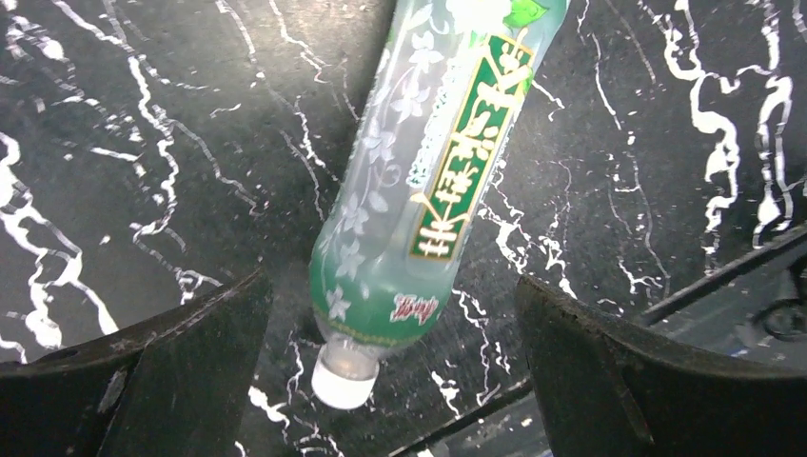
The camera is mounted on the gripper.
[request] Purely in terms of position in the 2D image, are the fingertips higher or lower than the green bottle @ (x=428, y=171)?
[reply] Lower
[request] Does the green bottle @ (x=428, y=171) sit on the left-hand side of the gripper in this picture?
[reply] No
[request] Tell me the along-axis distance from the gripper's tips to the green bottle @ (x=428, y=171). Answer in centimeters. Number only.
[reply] 2.9
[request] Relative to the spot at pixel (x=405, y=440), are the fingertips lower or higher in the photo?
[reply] Higher
